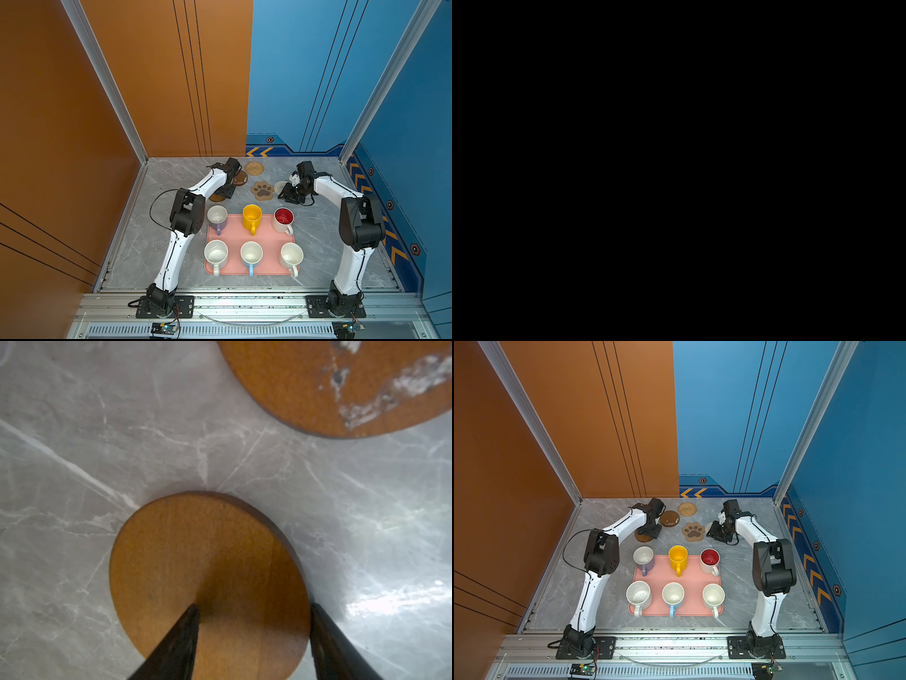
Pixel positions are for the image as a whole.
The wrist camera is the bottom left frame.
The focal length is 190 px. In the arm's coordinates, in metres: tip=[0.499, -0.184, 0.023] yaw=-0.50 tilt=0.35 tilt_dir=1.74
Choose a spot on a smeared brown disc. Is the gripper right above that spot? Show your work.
Smeared brown disc: pixel (342, 385)
Going straight down, the gripper lands at: (253, 616)
Error right in the image ≈ 0.032 m
Error up in the image ≈ 0.093 m
Image right, in the arm's axes = (cos(yaw), sin(yaw)) = (cos(-0.50), sin(-0.50)) = (0.878, -0.479)
Image up, in the arm's axes = (-sin(yaw), cos(yaw)) = (0.479, 0.878)
Move = error right × image right + error up × image up = 0.032 × (0.878, -0.479) + 0.093 × (0.479, 0.878) = (0.073, 0.066) m
New position = tip + move = (0.499, -0.184) + (0.073, 0.066) = (0.572, -0.118) m
Distance to move = √(0.073² + 0.066²) = 0.098 m
Lined up (within 0.02 m)? 0.098 ≥ 0.02, so no
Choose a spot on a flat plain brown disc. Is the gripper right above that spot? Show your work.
Flat plain brown disc: pixel (195, 552)
Going straight down, the gripper lands at: (253, 616)
Error right in the image ≈ -0.026 m
Error up in the image ≈ 0.031 m
Image right, in the arm's axes = (cos(yaw), sin(yaw)) = (cos(-0.50), sin(-0.50)) = (0.878, -0.479)
Image up, in the arm's axes = (-sin(yaw), cos(yaw)) = (0.479, 0.878)
Move = error right × image right + error up × image up = -0.026 × (0.878, -0.479) + 0.031 × (0.479, 0.878) = (-0.008, 0.040) m
New position = tip + move = (0.499, -0.184) + (-0.008, 0.040) = (0.491, -0.144) m
Distance to move = √((-0.008)² + 0.040²) = 0.041 m
Lined up (within 0.02 m)? 0.041 ≥ 0.02, so no
